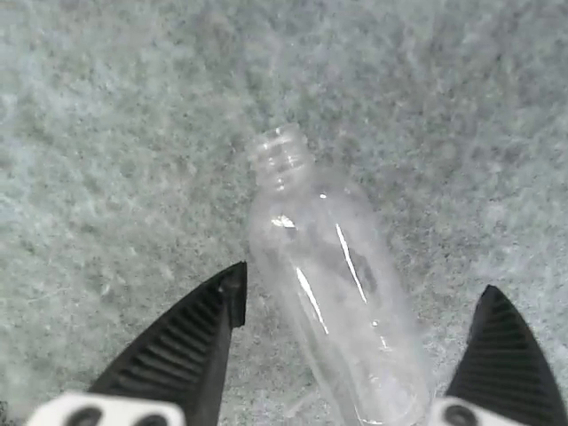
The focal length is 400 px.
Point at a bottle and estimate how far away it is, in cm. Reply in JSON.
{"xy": [318, 248], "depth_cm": 15.2}
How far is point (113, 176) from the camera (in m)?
0.15
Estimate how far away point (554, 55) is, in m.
0.14
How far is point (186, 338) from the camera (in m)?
0.10
